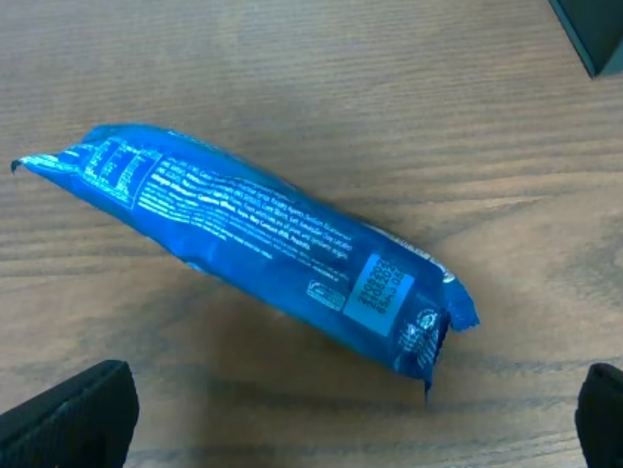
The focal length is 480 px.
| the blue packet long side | 6.1 inches |
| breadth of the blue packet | 1.7 inches |
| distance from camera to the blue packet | 6.9 inches |
